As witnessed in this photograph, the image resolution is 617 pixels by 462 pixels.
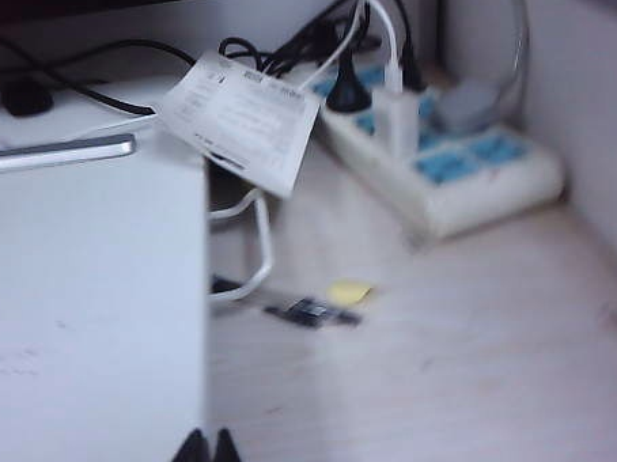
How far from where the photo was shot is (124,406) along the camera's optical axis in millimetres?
235

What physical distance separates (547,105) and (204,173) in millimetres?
236

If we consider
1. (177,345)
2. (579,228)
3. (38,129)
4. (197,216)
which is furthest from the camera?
(38,129)

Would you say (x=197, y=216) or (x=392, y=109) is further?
(x=392, y=109)

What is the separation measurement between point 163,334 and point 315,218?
0.186 m

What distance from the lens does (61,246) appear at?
1.085 ft

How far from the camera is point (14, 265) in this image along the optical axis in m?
0.319

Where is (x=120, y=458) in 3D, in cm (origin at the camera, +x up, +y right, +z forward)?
(-7.9, -6.5, 21.6)

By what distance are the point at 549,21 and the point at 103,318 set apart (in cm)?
33.6

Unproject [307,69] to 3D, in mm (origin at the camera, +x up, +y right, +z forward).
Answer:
(148, -1, 561)

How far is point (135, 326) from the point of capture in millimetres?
272

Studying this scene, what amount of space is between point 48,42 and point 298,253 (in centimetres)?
34.3

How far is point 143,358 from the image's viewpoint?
10.08 inches

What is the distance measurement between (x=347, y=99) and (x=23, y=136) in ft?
0.825

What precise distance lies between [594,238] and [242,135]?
23.0 cm

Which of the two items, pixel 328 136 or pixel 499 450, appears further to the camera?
pixel 328 136

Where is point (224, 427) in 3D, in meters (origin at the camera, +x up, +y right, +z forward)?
(-0.091, -0.039, 0.291)

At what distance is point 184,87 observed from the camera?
0.448 metres

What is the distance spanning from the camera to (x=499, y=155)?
0.410 meters

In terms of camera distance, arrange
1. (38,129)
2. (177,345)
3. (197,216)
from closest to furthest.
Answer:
(177,345) → (197,216) → (38,129)

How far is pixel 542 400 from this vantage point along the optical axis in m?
0.292

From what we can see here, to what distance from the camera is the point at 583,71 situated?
0.382 metres
